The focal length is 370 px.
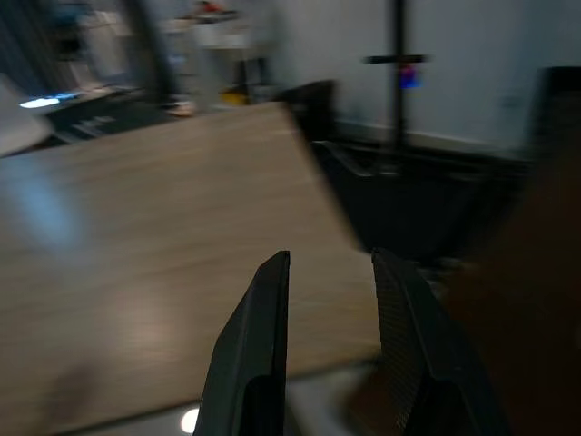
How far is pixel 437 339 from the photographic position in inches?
2.80

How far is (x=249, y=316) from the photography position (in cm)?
7.6

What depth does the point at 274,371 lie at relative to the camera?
0.219 ft

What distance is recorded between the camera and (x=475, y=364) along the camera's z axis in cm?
6.7

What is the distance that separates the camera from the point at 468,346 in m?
0.072

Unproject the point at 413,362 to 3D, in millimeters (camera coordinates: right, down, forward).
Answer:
(24, 29, 72)

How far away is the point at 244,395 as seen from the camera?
0.204 feet

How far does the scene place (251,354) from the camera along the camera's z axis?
0.222ft

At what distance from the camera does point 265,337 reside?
7.1cm

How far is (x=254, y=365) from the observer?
66 millimetres
